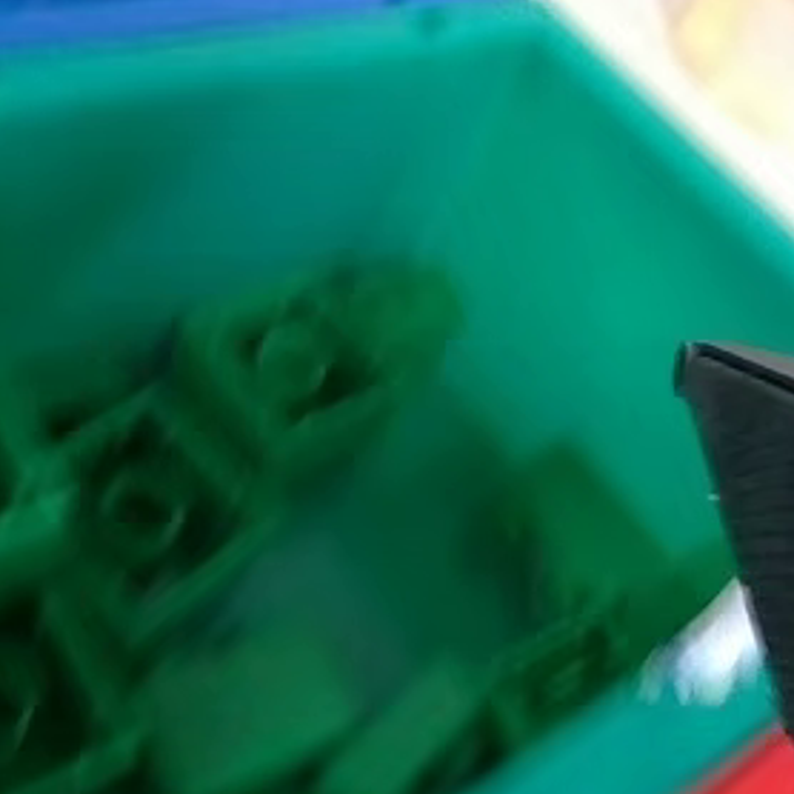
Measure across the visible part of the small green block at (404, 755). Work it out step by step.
Actual span ≈ 1.2 cm
Edges: (371, 719), (429, 782)
Span in the image = √((429 − 371)² + (782 − 719)²) = 86 px
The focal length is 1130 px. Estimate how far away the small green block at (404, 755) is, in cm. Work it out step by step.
Depth = focal length × actual span ÷ span in the image = 1130 × 1.2 ÷ 86 = 15.8 cm
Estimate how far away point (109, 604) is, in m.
0.168
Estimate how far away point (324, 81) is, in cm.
18.6
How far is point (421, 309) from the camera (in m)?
0.229
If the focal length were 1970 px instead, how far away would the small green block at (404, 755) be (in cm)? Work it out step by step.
Depth = focal length × actual span ÷ span in the image = 1970 × 1.2 ÷ 86 = 27.5 cm
